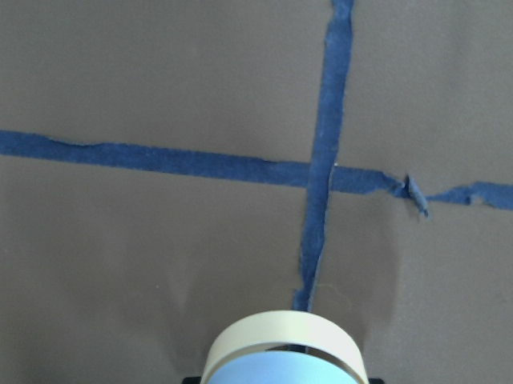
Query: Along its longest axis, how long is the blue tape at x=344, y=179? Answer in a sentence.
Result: The actual length of the blue tape at x=344, y=179 is close to 0.028 meters.
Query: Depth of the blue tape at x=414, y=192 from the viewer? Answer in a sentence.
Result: Looking through the camera, the blue tape at x=414, y=192 is about 0.147 meters away.
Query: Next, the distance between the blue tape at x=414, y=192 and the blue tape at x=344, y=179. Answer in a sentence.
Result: The direct distance between the blue tape at x=414, y=192 and the blue tape at x=344, y=179 works out to 0.028 meters.
